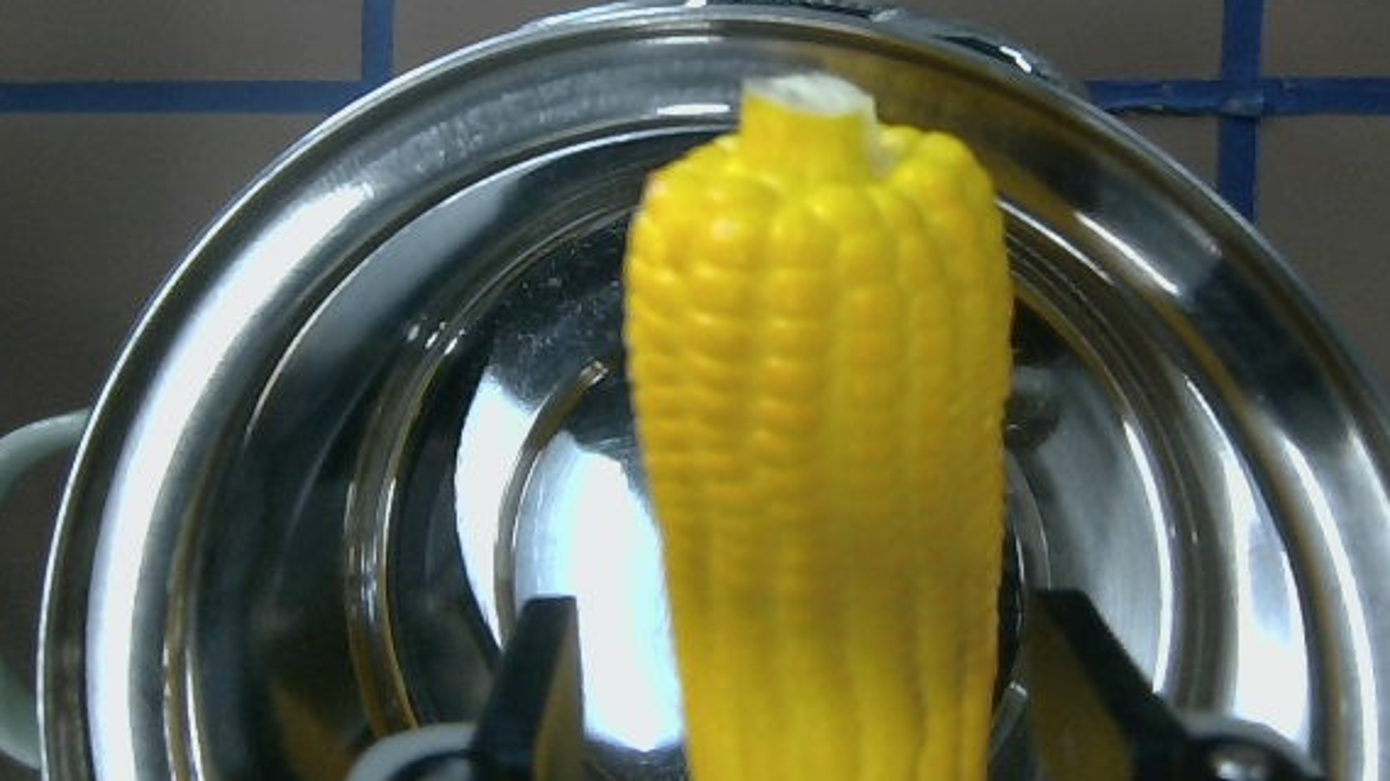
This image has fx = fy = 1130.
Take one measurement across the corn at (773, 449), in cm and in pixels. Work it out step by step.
Actual size ≈ 5.1 cm
Endpoints: (643, 449), (1000, 449)
Size in the image = 1000 - 643 = 357 px
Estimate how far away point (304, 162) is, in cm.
19.9
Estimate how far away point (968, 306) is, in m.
0.15
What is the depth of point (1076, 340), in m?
0.22
